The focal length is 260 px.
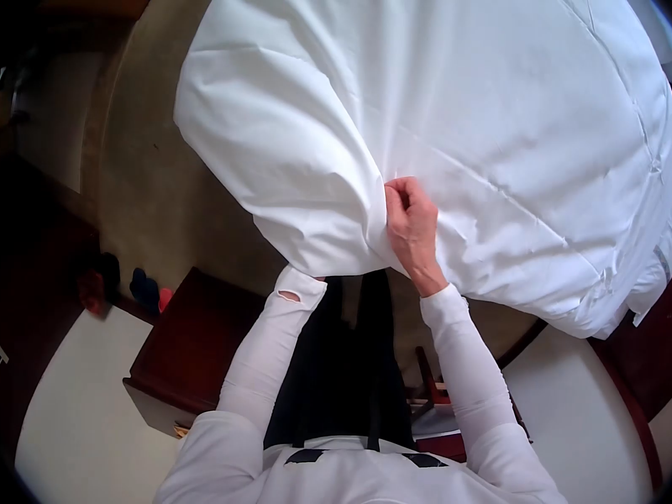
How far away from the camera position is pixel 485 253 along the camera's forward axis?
1.310ft

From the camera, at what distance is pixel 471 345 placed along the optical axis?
0.893ft

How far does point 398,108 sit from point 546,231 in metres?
0.378

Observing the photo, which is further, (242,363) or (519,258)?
(519,258)

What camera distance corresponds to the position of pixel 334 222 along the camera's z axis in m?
0.302

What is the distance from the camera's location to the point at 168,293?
1.117 m

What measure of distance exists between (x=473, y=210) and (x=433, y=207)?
119 mm

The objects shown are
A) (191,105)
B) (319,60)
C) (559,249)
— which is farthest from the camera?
(559,249)

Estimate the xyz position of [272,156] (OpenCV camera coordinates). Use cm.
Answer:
(-7.1, -10.6, 26.8)

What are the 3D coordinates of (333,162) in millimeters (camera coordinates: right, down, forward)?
(-3, -94, 262)

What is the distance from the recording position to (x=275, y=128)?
0.842ft

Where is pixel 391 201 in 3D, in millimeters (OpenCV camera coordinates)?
(70, -64, 317)

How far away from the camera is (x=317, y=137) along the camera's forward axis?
25.5 cm

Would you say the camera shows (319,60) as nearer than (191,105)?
Yes

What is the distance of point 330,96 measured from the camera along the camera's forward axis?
0.255m

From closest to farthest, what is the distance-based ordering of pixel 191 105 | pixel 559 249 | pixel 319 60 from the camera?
1. pixel 319 60
2. pixel 191 105
3. pixel 559 249

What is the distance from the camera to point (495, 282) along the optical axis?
1.435ft

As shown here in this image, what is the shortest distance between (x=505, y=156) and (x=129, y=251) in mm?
1430

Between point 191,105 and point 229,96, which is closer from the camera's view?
point 229,96

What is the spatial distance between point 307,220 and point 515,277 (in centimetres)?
42.8

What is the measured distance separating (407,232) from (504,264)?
0.882ft

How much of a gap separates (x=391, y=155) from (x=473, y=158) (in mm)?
125

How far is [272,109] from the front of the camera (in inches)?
9.86
